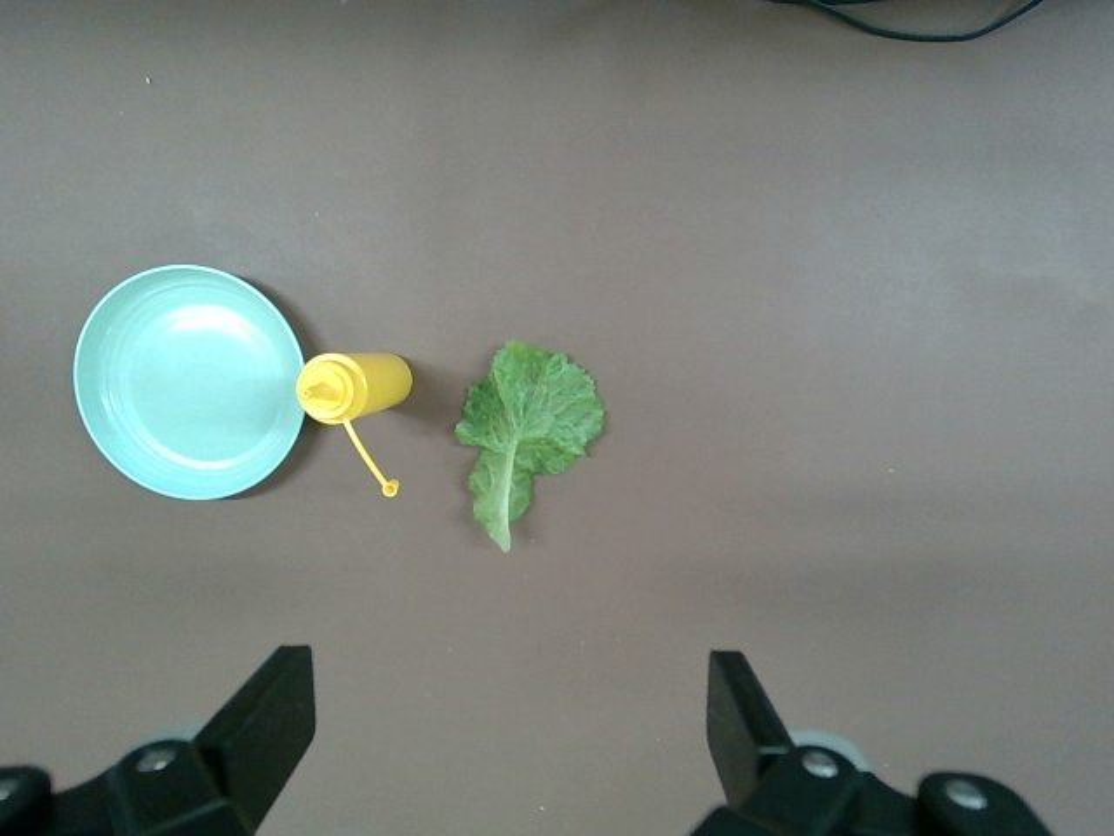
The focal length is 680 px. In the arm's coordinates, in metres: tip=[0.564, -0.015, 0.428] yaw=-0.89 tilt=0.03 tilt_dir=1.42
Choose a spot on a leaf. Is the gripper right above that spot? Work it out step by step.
Leaf: at (531, 418)
Going straight down, the gripper lands at: (554, 445)
Gap right in the picture: about -0.020 m
Gap up in the picture: about 0.024 m
Picture right, in the arm's axes = (cos(yaw), sin(yaw)) = (cos(-0.89), sin(-0.89)) = (0.629, -0.777)
Picture up, in the arm's axes = (-sin(yaw), cos(yaw)) = (0.777, 0.629)
Move = gap right * picture right + gap up * picture up = -0.020 * (0.629, -0.777) + 0.024 * (0.777, 0.629) = (0.006, 0.031) m
New position = tip + move = (0.564, -0.015) + (0.006, 0.031) = (0.570, 0.016) m
Distance to move = sqrt(0.006^2 + 0.031^2) = 0.032 m
Lined up (within 0.02 m)? 0.032 >= 0.02, so no
